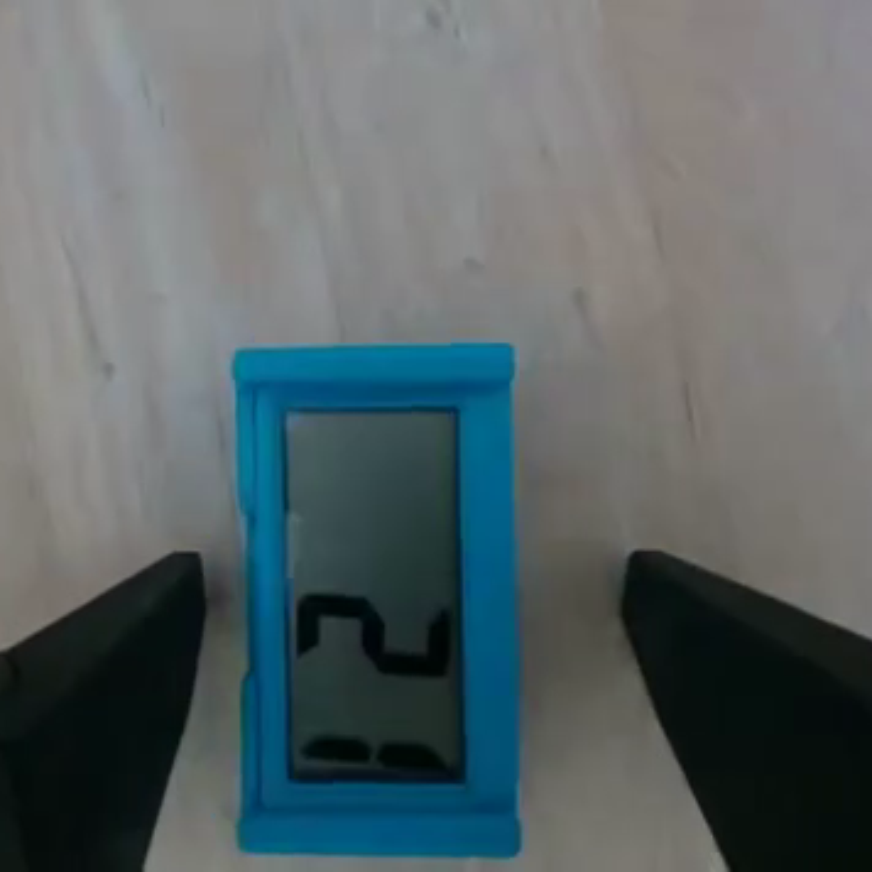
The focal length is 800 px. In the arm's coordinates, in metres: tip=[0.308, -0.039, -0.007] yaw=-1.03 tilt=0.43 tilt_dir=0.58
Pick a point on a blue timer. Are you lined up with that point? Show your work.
Blue timer: at (375, 598)
Where the gripper would land: (413, 577)
Error right in the image ≈ -0.005 m
Error up in the image ≈ -0.001 m
Image right, in the arm's axes = (cos(yaw), sin(yaw)) = (cos(-1.03), sin(-1.03)) = (0.515, -0.857)
Image up, in the arm's axes = (-sin(yaw), cos(yaw)) = (0.857, 0.515)
Move = error right * image right + error up * image up = -0.005 * (0.515, -0.857) + (-0.001) * (0.857, 0.515) = (-0.003, 0.004) m
Target = tip + move = (0.308, -0.039) + (-0.003, 0.004) = (0.305, -0.035) m
Distance to move = sqrt((-0.003)^2 + 0.004^2) = 0.005 m
Lined up (within 0.02 m)? 0.005 < 0.02, so yes
